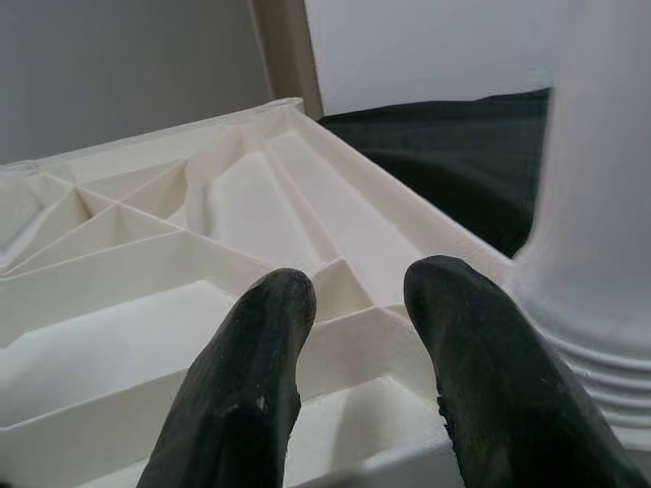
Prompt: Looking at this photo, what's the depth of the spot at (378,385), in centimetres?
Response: Approx. 13.4cm.

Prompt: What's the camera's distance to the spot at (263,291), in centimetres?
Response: Approx. 8.1cm.

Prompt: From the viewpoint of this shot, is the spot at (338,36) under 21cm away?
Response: No.

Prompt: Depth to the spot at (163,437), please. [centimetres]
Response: Approx. 6.1cm.

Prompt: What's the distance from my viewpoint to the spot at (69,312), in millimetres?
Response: Approx. 182mm.

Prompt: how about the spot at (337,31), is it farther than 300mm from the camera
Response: Yes.

